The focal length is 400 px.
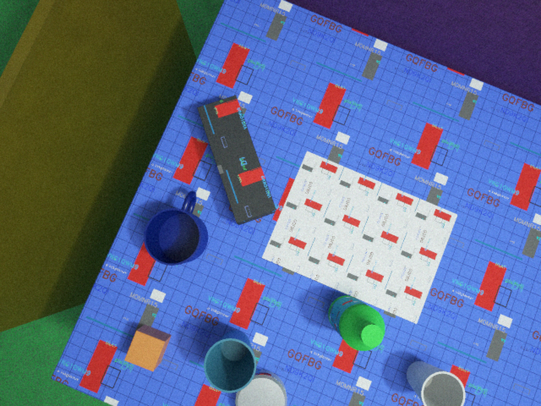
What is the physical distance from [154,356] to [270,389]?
0.643 ft

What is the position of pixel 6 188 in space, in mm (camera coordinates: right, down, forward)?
(-422, -24, 646)

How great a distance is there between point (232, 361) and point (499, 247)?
0.516m

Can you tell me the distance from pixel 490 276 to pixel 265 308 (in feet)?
1.336

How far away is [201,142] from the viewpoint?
29.05 inches

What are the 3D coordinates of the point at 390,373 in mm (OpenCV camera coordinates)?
(208, 297, 706)

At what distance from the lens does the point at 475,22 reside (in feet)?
2.075

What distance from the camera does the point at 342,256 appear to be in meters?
0.723

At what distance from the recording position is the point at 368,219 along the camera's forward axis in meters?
0.731

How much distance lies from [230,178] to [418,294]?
39.1 cm

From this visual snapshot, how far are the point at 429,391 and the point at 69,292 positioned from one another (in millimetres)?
876

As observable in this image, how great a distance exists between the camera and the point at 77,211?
35.85 inches

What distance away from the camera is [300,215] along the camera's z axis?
0.729 m

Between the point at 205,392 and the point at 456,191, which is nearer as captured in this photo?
the point at 205,392

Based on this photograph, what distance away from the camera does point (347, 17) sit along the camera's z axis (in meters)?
0.750

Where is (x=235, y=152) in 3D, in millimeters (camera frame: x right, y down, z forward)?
(-58, -83, 667)

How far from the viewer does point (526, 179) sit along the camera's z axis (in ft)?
2.446

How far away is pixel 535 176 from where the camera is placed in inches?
29.39

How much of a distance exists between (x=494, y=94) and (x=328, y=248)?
0.427 metres
